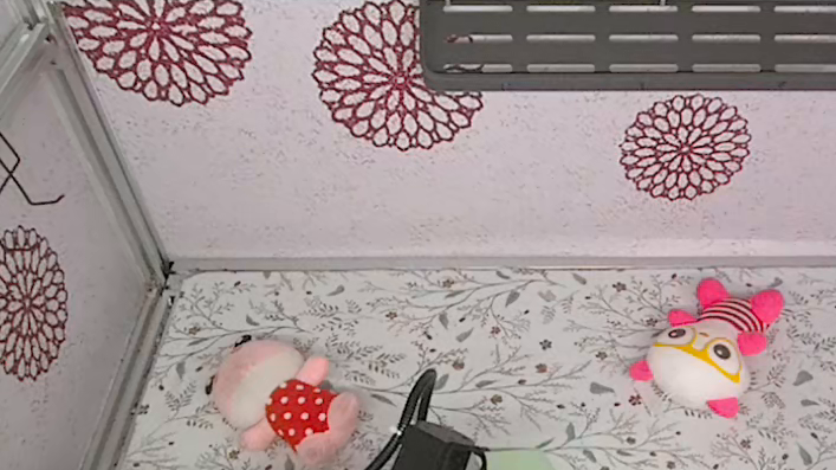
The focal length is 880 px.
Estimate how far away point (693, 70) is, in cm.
95.4
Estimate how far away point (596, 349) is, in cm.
114.5
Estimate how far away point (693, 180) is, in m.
1.199
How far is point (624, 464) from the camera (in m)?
1.031
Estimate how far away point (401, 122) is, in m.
1.117
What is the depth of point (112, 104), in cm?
108.0
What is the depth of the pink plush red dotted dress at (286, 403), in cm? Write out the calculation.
Endpoints: (269, 454), (303, 352)
Actual span ≈ 12.5 cm
Span in the image = √((303 − 269)² + (454 − 352)²) = 108 px
Depth = focal length × actual span ÷ span in the image = 880 × 12.5 ÷ 108 = 101.9 cm
